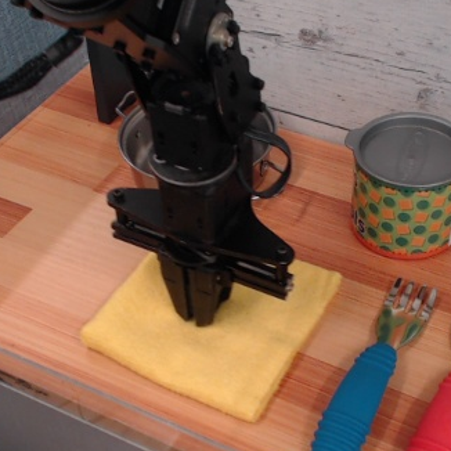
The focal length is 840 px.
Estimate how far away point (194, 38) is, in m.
0.31
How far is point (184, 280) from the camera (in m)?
0.44
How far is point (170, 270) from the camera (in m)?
0.43
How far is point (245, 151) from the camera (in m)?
0.41
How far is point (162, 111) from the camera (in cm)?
36.2
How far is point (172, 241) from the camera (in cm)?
43.1
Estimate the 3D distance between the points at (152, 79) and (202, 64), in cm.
5.6
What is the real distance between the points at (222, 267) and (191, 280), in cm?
3.9
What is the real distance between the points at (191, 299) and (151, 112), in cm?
12.9
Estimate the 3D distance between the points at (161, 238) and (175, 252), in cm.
1.0
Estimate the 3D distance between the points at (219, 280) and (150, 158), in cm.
7.3
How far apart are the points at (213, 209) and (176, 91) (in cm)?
6.1
